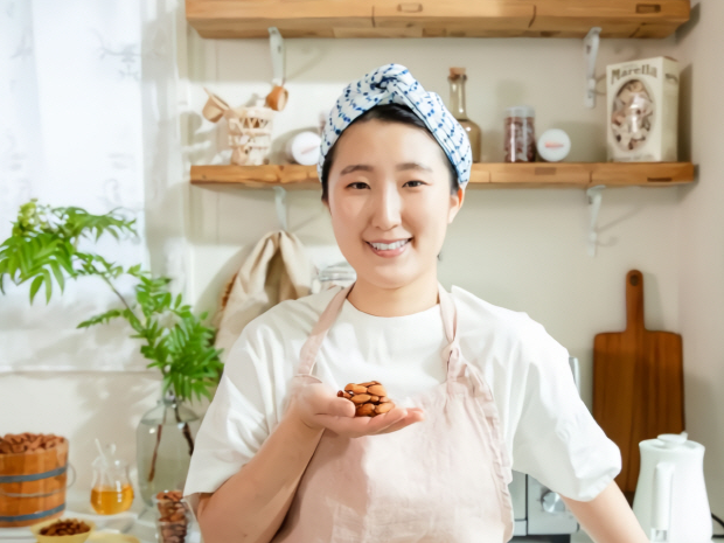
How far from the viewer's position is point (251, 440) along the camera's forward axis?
0.99 metres

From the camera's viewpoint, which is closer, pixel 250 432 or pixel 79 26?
pixel 250 432

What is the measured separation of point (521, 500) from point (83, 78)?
4.33ft

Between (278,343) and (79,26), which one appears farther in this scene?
(79,26)

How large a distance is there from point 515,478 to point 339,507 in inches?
23.2

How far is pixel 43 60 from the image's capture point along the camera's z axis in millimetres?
1728

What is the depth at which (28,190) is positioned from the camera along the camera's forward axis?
1.74 meters

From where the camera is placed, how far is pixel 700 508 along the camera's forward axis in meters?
1.30

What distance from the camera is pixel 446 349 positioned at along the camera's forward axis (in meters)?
1.03

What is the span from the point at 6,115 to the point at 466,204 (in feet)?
3.50

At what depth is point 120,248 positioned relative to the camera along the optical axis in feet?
5.71

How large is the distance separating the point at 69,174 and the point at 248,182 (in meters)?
0.43

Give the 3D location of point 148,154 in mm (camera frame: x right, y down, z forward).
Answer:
(-488, -267, 1749)

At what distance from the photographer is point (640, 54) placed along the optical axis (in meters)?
1.75

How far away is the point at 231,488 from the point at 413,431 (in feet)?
0.81

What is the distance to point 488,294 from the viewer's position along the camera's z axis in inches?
69.9

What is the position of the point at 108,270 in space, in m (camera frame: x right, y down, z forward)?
(-0.55, 0.00, 1.64)

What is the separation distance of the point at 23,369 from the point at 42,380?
0.05 m

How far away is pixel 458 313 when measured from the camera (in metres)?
1.09

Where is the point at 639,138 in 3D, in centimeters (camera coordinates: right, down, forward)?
(60, -29, 161)

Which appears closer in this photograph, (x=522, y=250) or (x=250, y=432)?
(x=250, y=432)
